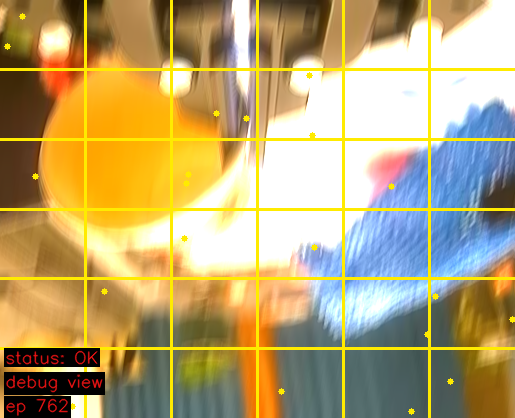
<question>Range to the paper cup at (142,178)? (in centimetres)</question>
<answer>It's 15 centimetres away.</answer>
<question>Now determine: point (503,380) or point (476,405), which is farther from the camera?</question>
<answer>I think point (476,405).</answer>
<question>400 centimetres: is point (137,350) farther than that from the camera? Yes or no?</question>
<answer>No</answer>
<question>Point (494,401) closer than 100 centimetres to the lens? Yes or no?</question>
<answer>No</answer>
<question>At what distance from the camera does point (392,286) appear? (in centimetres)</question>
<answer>About 20 centimetres.</answer>
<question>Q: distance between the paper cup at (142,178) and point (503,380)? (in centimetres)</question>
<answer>That's roughly 304 centimetres.</answer>
